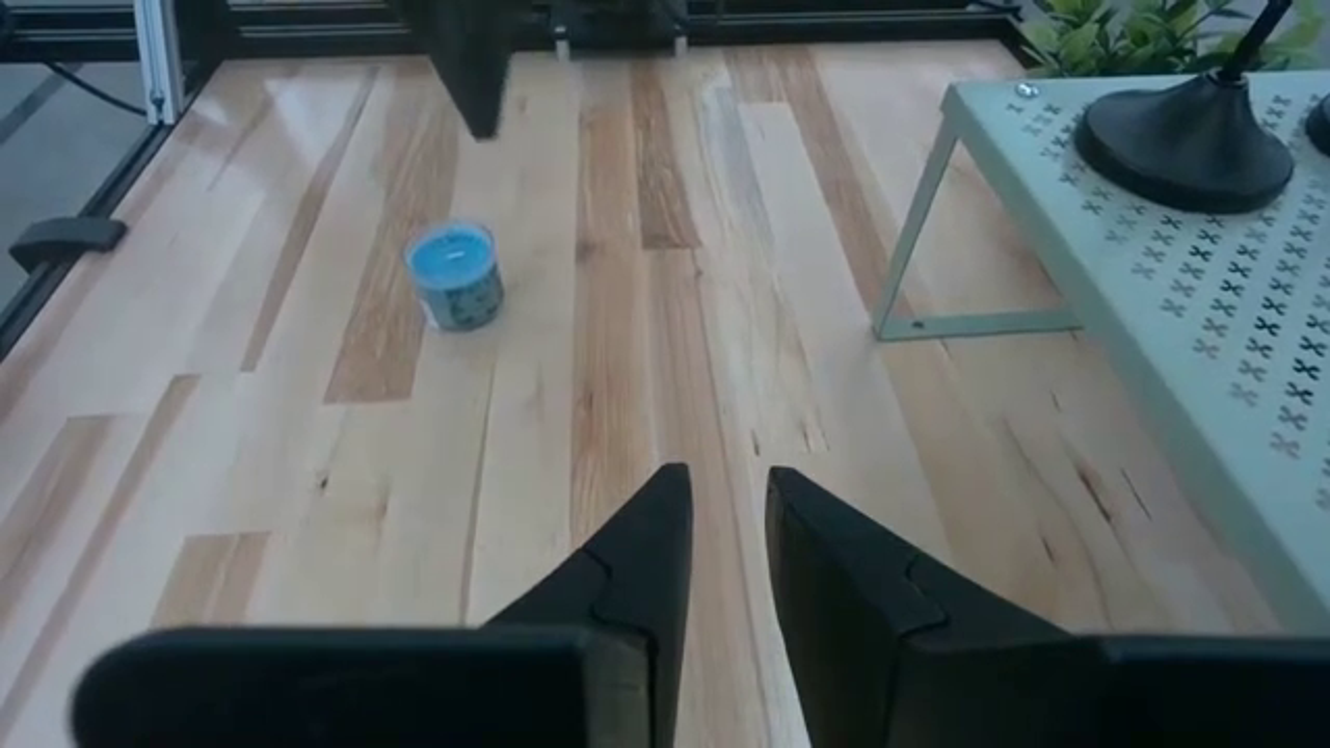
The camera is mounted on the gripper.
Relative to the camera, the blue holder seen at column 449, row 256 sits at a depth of 38 centimeters.
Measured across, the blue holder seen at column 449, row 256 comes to 4 centimeters.
